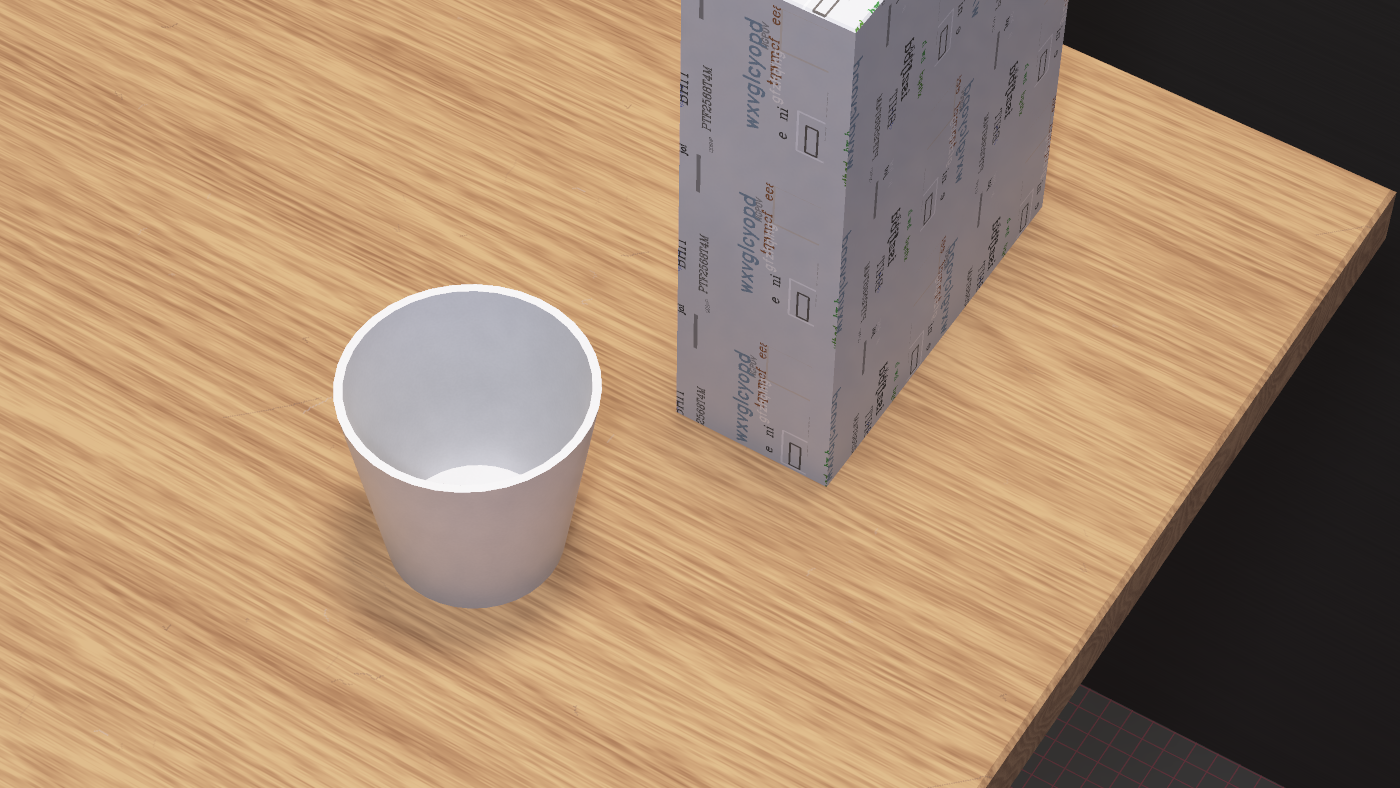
For this image, is the cup @ column 470, row 423 less than 0.8 m away from the camera?
A) No B) Yes
Answer: A
In this picture, how far from the camera is the spot at column 451, row 656?
A) 0.80 m B) 1.24 m
Answer: B
So how far away from us is the spot at column 512, row 761 in this picture?
A) 5.63 m B) 1.21 m C) 0.56 m D) 2.62 m
Answer: B
Report the depth value at the spot at column 1202, row 349.
A) 1.33 m B) 0.62 m
Answer: A
What's the depth to the spot at column 909, row 303?
A) 1.28 m B) 0.73 m
Answer: A
From the camera, how far is the spot at column 1075, row 526?
A) 0.63 m B) 1.28 m
Answer: B
